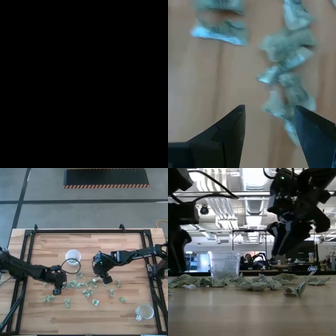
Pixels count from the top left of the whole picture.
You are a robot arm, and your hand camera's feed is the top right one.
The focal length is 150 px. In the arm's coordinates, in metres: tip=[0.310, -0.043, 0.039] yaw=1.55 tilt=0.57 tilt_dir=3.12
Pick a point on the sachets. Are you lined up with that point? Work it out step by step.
Sachets: pixel (285, 70)
Where the gripper would land: (267, 113)
Gap right in the image ≈ 0.017 m
Gap up in the image ≈ 0.039 m
Image right, in the arm's axes = (cos(yaw), sin(yaw)) = (cos(1.55), sin(1.55)) = (0.021, 1.000)
Image up, in the arm's axes = (-sin(yaw), cos(yaw)) = (-1.000, 0.021)
Move = gap right · image right + gap up · image up = 0.017 · (0.021, 1.000) + 0.039 · (-1.000, 0.021) = (-0.039, 0.018) m
New position = tip + move = (0.310, -0.043) + (-0.039, 0.018) = (0.271, -0.025) m
Length of the move = √((-0.039)² + 0.018²) = 0.043 m
Lined up (within 0.02 m)? 0.043 ≥ 0.02, so no
